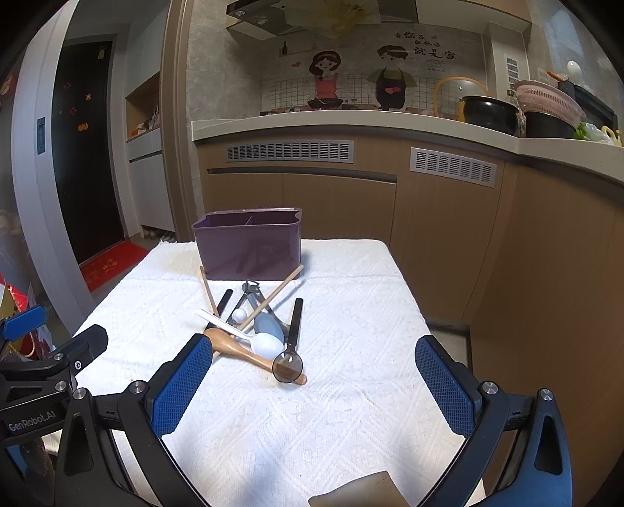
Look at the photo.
Point (396,458) sits 15.8 centimeters from the camera.
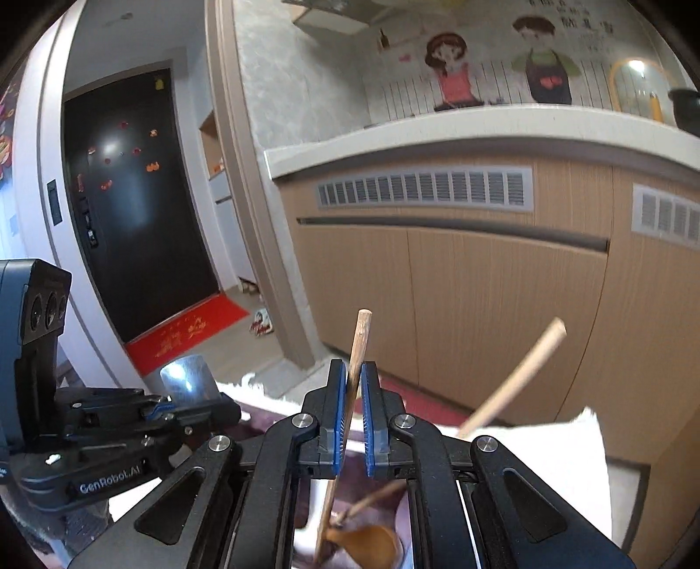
Point (377,208) sits 62.8 centimeters from the camera.
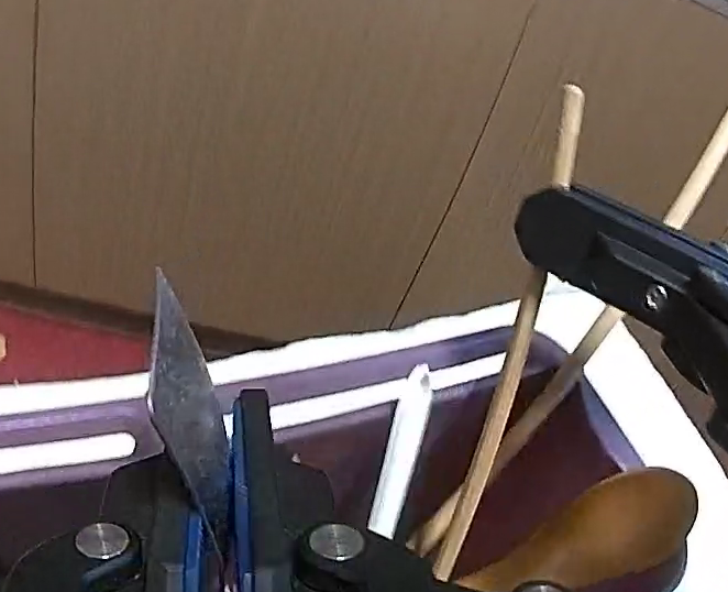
Point (685,428) sits 35.8 centimeters from the camera.
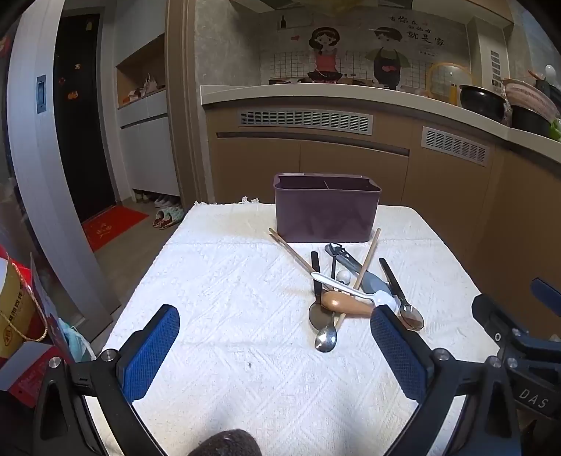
Point (310,109) sits 80.5 centimeters from the camera.
